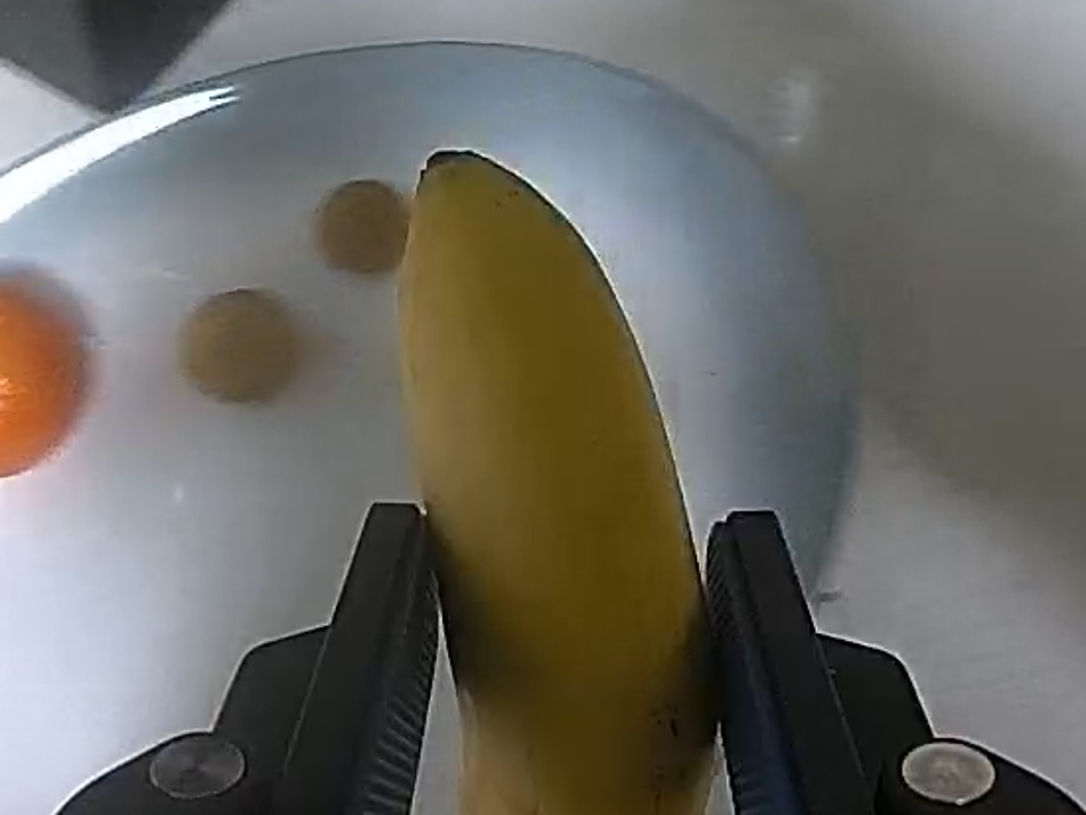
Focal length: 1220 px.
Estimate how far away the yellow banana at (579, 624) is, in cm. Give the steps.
Real size ≈ 2.4 cm
Opposite edges: (447, 624), (703, 624)
Size in pixels = 703 − 447 = 256 px
Distance = focal length × real size / size in pixels = 1220 × 2.4 / 256 = 11.4 cm
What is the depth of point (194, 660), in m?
0.249
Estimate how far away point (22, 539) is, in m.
0.263
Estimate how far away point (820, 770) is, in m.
0.082
